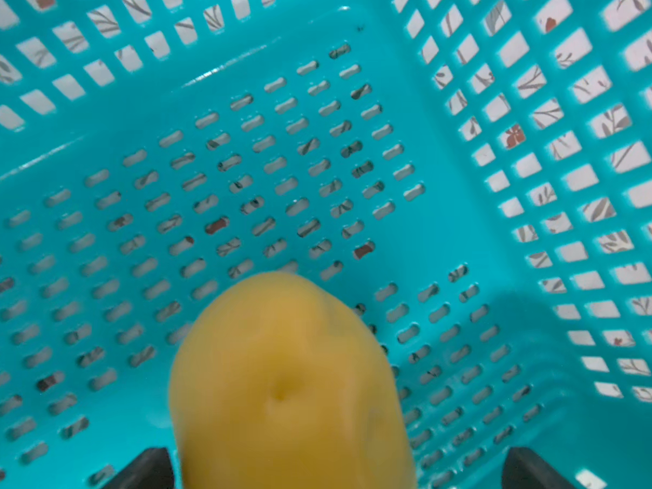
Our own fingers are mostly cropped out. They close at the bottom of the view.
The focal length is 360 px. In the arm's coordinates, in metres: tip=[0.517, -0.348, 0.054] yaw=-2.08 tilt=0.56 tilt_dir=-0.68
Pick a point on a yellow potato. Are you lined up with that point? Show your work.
Yellow potato: at (298, 464)
Where the gripper would land: (334, 469)
Error right in the picture ≈ -0.009 m
Error up in the picture ≈ 0.009 m
Picture right, in the arm's axes = (cos(yaw), sin(yaw)) = (cos(-2.08), sin(-2.08)) = (-0.487, -0.873)
Picture up, in the arm's axes = (-sin(yaw), cos(yaw)) = (0.873, -0.487)
Move = error right × picture right + error up × picture up = -0.009 × (-0.487, -0.873) + 0.009 × (0.873, -0.487) = (0.012, 0.003) m
New position = tip + move = (0.517, -0.348) + (0.012, 0.003) = (0.529, -0.345) m
Distance to move = √(0.012² + 0.003²) = 0.012 m
Lined up (within 0.02 m)? 0.012 < 0.02, so yes
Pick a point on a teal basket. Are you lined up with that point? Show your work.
Teal basket: at (553, 145)
Where the gripper would land: (334, 469)
Error right in the picture ≈ 0.071 m
Error up in the picture ≈ 0.086 m
Picture right, in the arm's axes = (cos(yaw), sin(yaw)) = (cos(-2.08), sin(-2.08)) = (-0.487, -0.873)
Picture up, in the arm's axes = (-sin(yaw), cos(yaw)) = (0.873, -0.487)
Move = error right × picture right + error up × picture up = 0.071 × (-0.487, -0.873) + 0.086 × (0.873, -0.487) = (0.041, -0.104) m
New position = tip + move = (0.517, -0.348) + (0.041, -0.104) = (0.558, -0.452) m
Distance to move = √(0.041² + (-0.104)²) = 0.112 m
Lined up (within 0.02 m)? 0.112 ≥ 0.02, so no
